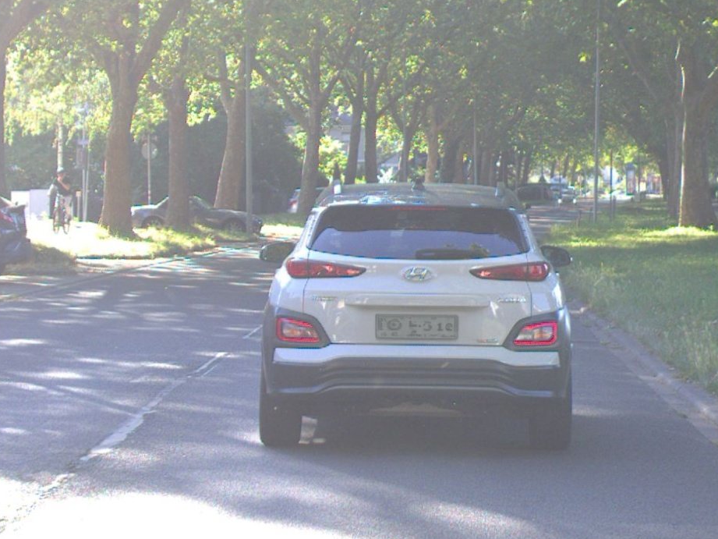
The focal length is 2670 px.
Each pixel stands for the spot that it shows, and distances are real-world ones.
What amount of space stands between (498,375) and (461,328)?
324 millimetres

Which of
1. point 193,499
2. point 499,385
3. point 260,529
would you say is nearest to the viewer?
point 260,529

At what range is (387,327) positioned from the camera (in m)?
14.3

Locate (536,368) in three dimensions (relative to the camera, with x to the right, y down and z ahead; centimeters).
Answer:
(96, 53, 1450)

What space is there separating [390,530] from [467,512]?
736 millimetres

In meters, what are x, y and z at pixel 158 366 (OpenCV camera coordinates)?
(-1.72, 0.82, 22.94)

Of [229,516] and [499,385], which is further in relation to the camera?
[499,385]

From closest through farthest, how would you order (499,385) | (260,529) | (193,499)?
(260,529) < (193,499) < (499,385)

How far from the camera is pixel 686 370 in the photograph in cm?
2246

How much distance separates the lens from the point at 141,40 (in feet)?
203

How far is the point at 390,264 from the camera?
1467 cm

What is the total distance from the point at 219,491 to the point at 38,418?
4.18m

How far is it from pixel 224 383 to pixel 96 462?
5954 mm

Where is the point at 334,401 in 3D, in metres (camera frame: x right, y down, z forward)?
(-0.14, 0.71, 14.59)

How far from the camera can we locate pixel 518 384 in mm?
14445

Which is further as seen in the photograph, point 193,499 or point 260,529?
point 193,499

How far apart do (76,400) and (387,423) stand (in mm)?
4685

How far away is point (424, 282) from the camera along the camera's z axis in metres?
14.5

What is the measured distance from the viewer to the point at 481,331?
14503 mm

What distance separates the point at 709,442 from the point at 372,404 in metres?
3.01

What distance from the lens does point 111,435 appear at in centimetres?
1661

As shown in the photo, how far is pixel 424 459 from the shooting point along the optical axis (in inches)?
600
